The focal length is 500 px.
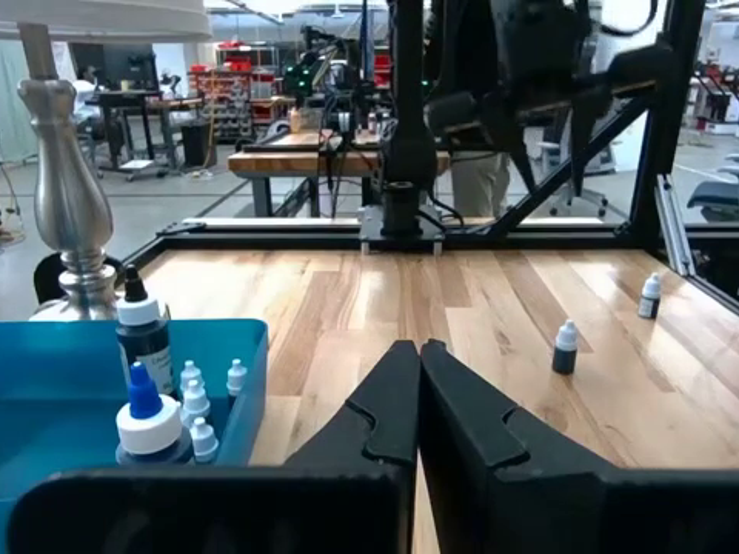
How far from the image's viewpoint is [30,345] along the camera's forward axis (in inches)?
16.29

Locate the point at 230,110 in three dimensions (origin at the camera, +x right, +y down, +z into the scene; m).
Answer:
(-1.370, -1.643, 4.932)

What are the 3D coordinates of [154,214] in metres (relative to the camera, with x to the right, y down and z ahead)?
(-1.593, -0.462, 3.720)

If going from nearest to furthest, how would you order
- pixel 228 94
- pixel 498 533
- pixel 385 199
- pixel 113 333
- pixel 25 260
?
pixel 498 533, pixel 113 333, pixel 385 199, pixel 25 260, pixel 228 94

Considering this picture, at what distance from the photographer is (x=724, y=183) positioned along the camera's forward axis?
320.5 centimetres

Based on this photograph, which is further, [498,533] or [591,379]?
[591,379]

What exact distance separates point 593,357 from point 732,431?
13.0 centimetres

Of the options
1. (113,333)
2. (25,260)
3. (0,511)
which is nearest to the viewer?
(0,511)

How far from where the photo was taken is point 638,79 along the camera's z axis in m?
0.387

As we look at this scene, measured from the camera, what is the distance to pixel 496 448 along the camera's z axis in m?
0.062

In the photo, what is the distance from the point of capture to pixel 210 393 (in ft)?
1.381

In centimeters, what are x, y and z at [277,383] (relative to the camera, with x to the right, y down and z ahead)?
(-8.2, 9.6, 44.6)

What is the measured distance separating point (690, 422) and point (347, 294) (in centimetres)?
39.7

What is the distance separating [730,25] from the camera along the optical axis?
4000 millimetres

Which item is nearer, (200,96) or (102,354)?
(102,354)

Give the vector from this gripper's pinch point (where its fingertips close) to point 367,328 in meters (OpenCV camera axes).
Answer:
(-0.014, 0.036, 0.437)

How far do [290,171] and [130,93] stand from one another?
384.2cm

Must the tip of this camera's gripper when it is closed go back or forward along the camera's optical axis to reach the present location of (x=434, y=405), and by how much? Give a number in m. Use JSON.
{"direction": "back", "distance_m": 0.027}

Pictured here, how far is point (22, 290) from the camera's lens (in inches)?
115.99

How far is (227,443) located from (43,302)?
49.7 cm

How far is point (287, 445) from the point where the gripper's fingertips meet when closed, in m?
0.283

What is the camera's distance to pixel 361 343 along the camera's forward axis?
0.510 m

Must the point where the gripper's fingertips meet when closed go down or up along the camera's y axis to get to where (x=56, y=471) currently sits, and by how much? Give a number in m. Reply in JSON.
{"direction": "down", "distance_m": 0.117}

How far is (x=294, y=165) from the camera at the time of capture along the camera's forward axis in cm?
179.7

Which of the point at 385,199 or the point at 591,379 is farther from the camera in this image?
the point at 385,199

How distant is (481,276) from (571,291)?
121mm

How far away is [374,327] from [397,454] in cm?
49.0
